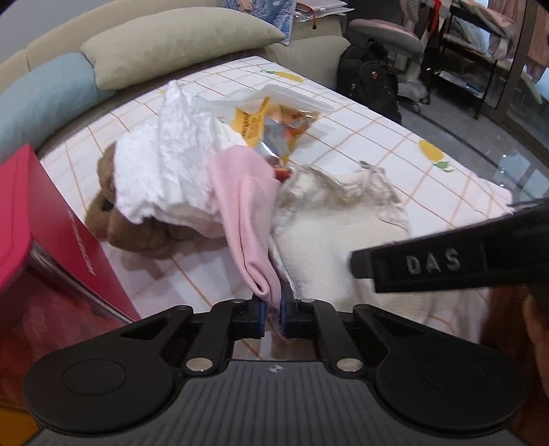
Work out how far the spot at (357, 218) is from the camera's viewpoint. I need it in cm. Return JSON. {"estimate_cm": 18.8}
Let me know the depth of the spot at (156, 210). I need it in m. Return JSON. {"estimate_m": 0.129}
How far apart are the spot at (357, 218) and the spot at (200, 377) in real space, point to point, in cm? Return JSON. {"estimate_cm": 16.2}
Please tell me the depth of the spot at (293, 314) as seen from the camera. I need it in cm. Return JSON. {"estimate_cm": 10.0}
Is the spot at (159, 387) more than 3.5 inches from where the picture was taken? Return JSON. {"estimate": false}
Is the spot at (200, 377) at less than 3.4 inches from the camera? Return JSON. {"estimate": true}
